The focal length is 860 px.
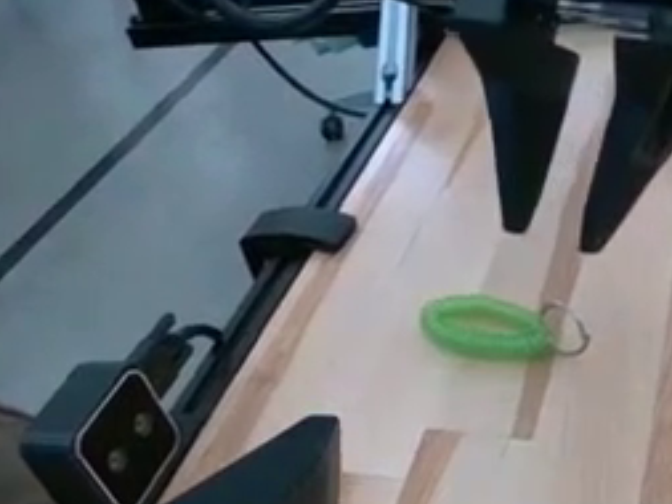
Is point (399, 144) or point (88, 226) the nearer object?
point (399, 144)

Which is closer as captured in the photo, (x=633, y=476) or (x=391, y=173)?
(x=633, y=476)

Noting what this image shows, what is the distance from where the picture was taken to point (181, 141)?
2566 mm

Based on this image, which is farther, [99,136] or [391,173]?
[99,136]

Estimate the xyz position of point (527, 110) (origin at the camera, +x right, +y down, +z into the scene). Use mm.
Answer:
(69, -51, 307)

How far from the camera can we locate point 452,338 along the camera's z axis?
1.221 ft

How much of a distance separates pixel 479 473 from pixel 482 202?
0.597 feet

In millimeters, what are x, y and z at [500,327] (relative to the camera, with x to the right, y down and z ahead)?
(73, 34, 376)

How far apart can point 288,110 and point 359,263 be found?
218.8 cm

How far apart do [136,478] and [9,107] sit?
9.744 feet

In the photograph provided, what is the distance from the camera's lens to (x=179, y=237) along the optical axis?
2145 mm

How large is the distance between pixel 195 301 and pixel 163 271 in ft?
0.56

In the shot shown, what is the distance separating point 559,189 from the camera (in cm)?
45.1

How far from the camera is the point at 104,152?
262.2 centimetres

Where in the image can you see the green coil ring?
(490,322)

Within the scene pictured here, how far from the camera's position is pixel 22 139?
9.289 ft

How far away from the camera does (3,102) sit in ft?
10.26

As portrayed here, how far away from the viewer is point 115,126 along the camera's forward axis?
9.085 ft
